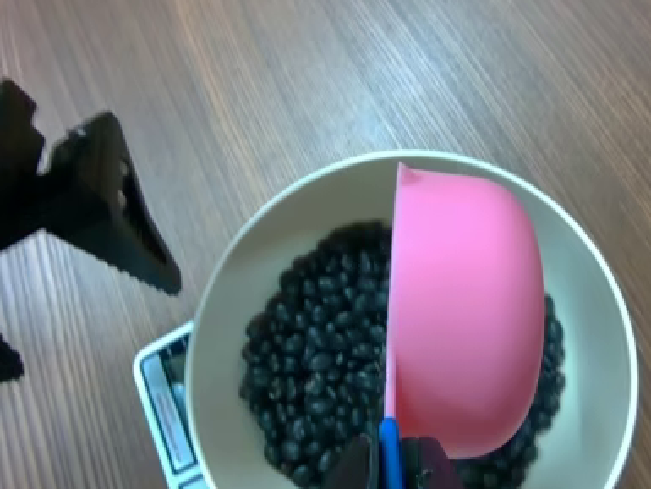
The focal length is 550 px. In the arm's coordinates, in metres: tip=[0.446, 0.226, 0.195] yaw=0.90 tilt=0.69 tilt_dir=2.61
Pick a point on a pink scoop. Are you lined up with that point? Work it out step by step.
Pink scoop: pixel (467, 288)
Going straight down, the gripper lands at: (395, 463)
Gap right in the picture ≈ 0.013 m
Gap up in the picture ≈ 0.035 m
Picture right, in the arm's axes = (cos(yaw), sin(yaw)) = (cos(0.90), sin(0.90)) = (0.622, 0.783)
Picture up, in the arm's axes = (-sin(yaw), cos(yaw)) = (-0.783, 0.622)
Move = gap right × picture right + gap up × picture up = 0.013 × (0.622, 0.783) + 0.035 × (-0.783, 0.622) = (-0.019, 0.032) m
New position = tip + move = (0.446, 0.226) + (-0.019, 0.032) = (0.427, 0.258) m
Length of the move = √((-0.019)² + 0.032²) = 0.037 m
Lined up (within 0.02 m)? 0.037 ≥ 0.02, so no
